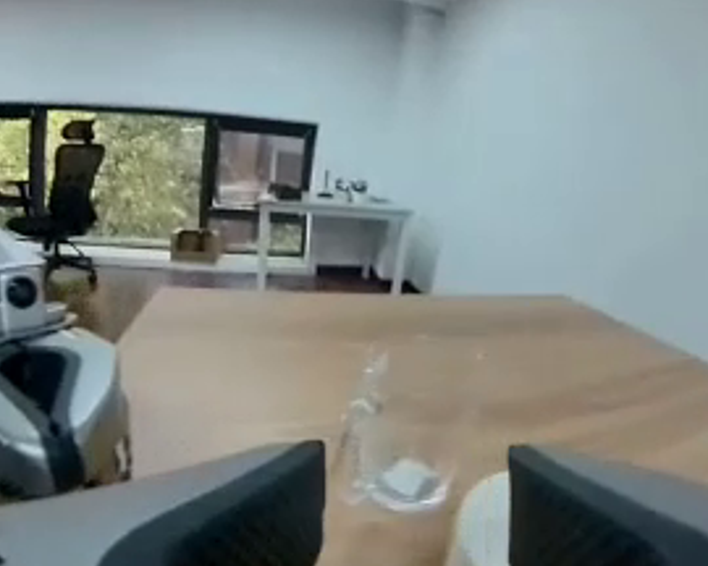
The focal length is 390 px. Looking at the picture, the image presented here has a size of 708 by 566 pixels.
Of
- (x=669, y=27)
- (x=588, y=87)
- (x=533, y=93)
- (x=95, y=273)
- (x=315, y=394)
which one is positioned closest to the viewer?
(x=315, y=394)

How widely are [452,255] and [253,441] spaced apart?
2114 millimetres

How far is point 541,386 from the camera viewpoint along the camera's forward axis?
15.34 inches

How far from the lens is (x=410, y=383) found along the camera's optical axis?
38.3 cm

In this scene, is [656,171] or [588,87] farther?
[588,87]

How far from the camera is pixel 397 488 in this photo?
24.9 centimetres

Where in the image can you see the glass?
[399,441]

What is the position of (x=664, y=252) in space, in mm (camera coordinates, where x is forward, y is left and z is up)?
(942, -907, 79)

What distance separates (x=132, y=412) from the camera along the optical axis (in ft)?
0.975

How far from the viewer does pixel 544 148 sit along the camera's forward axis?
149.1 cm

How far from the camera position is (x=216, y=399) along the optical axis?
13.03 inches

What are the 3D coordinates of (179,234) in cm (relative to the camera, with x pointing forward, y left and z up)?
(321.5, 146.4, 39.0)

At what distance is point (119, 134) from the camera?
9.786ft

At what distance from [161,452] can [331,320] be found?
0.963 feet

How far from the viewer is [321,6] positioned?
2.712 m

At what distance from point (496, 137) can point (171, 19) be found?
263.8cm

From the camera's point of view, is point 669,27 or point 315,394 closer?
point 315,394

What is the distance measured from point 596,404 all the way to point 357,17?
331.3 cm
